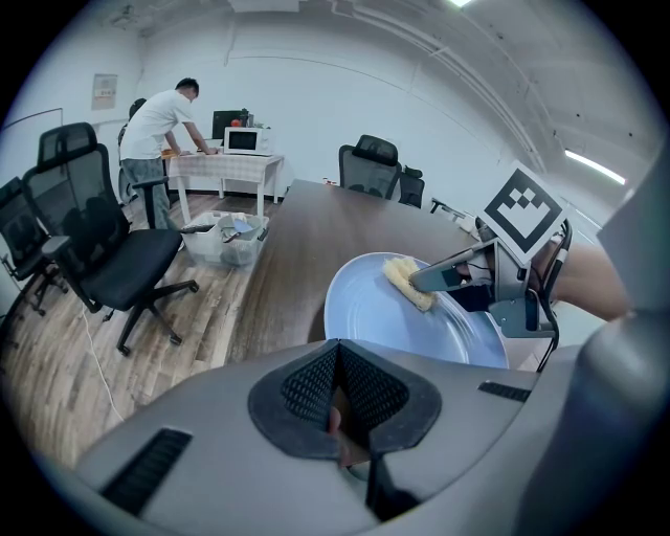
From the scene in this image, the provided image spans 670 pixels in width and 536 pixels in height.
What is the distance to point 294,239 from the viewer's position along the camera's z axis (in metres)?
0.274

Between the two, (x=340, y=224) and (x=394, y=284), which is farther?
(x=340, y=224)

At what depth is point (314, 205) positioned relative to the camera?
1.401ft

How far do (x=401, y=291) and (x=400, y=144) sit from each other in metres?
2.832

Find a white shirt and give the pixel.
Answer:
(157, 131)

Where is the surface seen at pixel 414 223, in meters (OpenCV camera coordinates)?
(0.286, -0.150, 0.544)

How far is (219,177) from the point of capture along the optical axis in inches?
46.55

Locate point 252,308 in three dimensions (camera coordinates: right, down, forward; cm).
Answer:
(-9.1, 4.8, 15.6)

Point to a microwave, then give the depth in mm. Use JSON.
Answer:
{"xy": [247, 139], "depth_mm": 1125}

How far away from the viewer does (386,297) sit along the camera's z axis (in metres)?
0.208

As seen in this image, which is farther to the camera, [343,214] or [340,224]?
[343,214]

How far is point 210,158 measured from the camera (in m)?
1.061

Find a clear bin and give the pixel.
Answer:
[226,236]

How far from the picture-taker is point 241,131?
1.060 m

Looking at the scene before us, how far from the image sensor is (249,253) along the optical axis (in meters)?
1.133

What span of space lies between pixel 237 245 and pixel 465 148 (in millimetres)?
3891

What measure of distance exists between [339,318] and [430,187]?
324.9 cm

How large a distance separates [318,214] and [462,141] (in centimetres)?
356.5

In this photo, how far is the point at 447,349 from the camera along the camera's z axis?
0.163m

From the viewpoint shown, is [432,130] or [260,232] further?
[432,130]

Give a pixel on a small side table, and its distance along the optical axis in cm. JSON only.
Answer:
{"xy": [226, 163], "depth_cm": 112.9}
